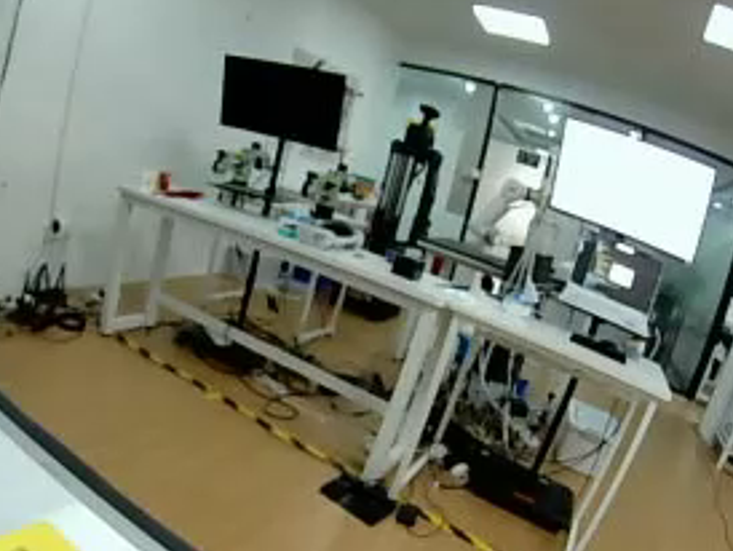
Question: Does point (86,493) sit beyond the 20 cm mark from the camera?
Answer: Yes.

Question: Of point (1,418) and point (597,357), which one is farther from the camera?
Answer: Point (597,357).

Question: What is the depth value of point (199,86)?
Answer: About 342 cm.

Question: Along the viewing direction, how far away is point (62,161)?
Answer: About 262 cm.

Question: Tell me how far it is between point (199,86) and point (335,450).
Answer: About 249 cm.

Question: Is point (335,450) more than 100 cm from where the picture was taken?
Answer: Yes.

